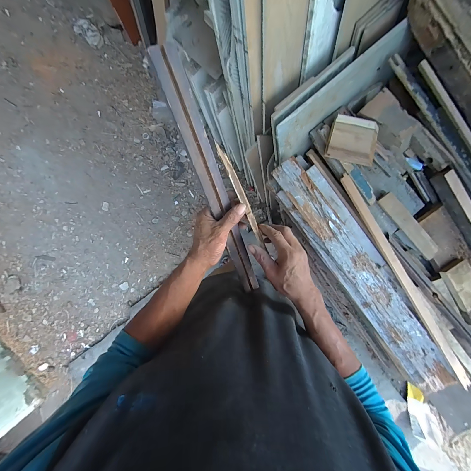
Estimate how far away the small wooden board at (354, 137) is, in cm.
71.1
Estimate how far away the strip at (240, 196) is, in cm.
39.3
